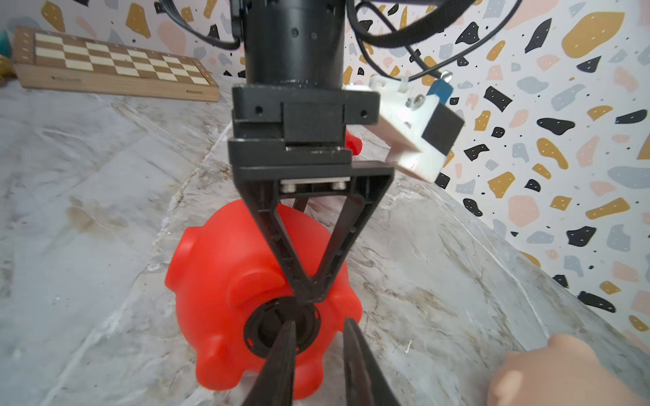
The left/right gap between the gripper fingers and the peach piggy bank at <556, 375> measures 17 cm right.
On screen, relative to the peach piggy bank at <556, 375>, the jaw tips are higher.
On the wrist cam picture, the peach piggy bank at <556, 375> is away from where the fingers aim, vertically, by 9 cm down.
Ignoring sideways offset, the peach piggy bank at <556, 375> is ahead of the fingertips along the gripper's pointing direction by 4 cm.
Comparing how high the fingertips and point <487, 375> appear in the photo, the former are higher.
